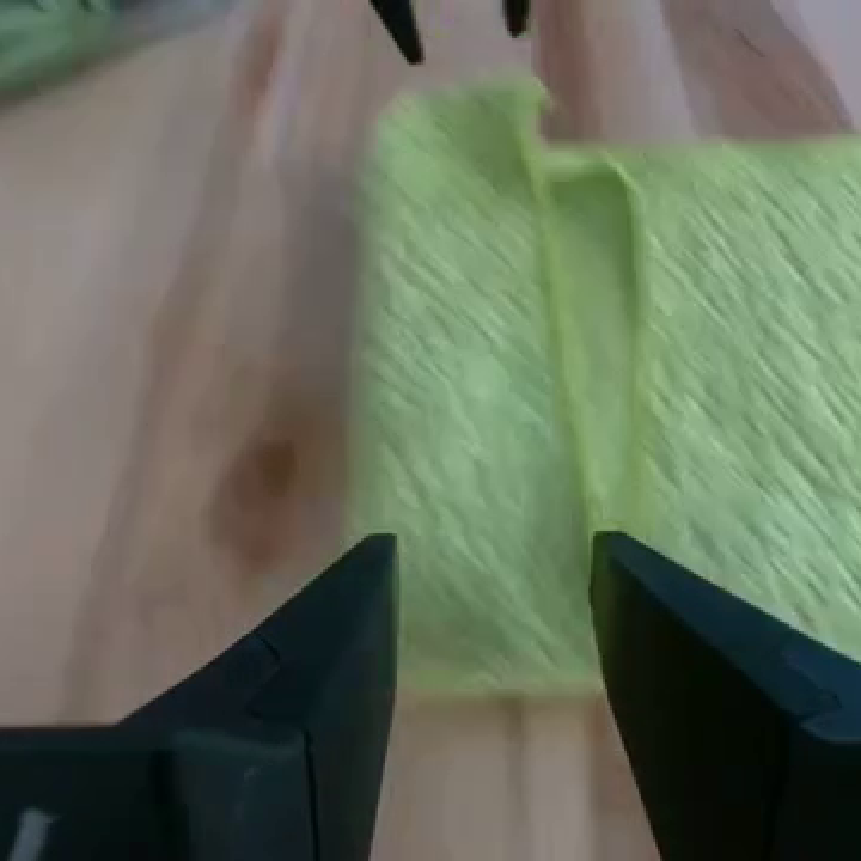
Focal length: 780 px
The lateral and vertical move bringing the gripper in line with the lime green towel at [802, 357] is 7.2cm to the right and 1.1cm up.
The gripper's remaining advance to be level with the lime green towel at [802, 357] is 7.1cm.
